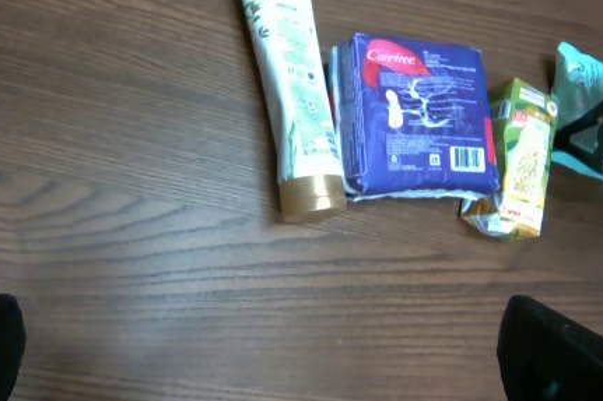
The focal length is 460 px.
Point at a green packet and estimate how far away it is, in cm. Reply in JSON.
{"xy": [505, 214], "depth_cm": 37.0}
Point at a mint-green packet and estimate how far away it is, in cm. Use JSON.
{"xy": [589, 81], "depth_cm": 44.5}
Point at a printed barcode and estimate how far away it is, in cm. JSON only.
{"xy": [467, 157], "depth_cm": 35.0}
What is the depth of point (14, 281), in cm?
29.9
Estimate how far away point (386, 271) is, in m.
0.370
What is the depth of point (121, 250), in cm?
32.1
